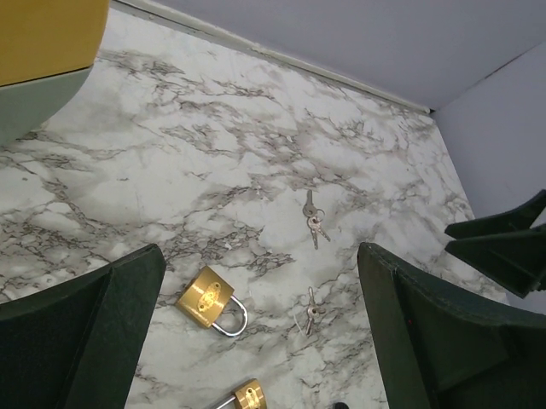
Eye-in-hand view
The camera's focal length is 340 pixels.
A shout from the camera bounces off each object. Which of the thin silver key at (313, 223) or the brass padlock at (206, 297) sends its echo back quicker?
the brass padlock
To set a cup at the far right of the pair in the image, next to which object should it go, the brass padlock at (206, 297) or the thin silver key at (313, 223)?
the thin silver key
